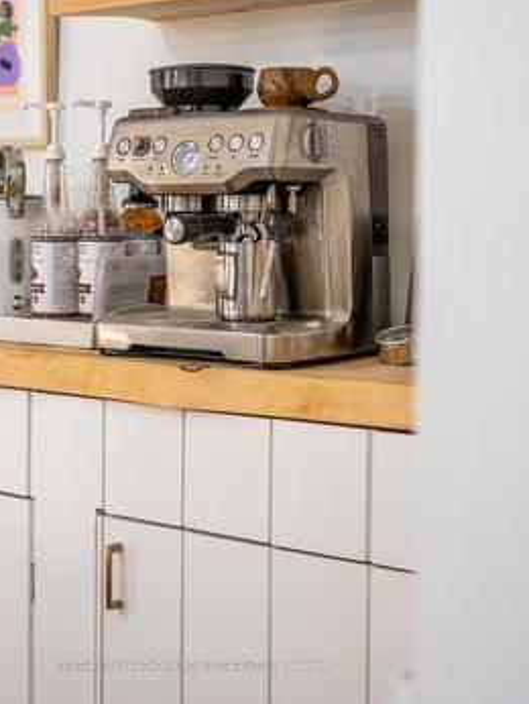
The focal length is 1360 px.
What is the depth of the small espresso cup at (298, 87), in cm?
226.0
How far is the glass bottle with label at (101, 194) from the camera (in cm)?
241.7
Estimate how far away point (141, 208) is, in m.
2.52
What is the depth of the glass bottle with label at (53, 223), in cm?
240.4
